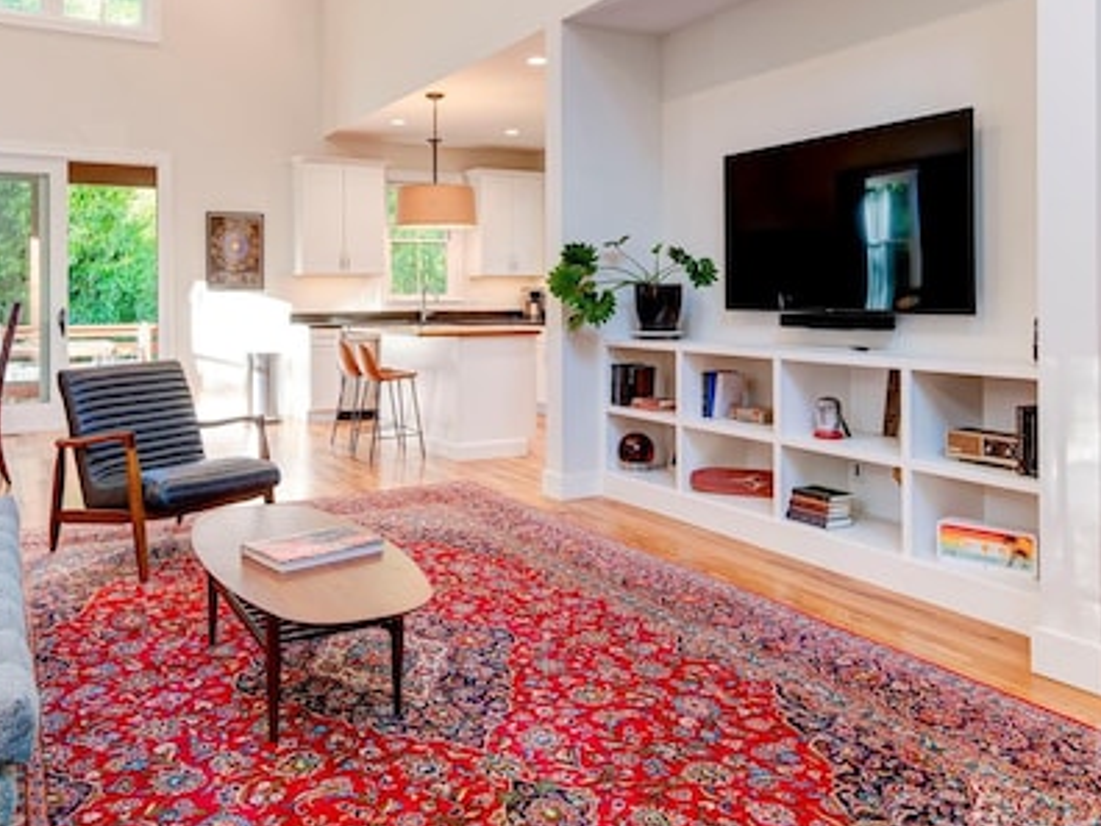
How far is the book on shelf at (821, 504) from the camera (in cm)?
410.9
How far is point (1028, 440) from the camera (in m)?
3.260
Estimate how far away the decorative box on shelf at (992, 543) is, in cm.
344.8
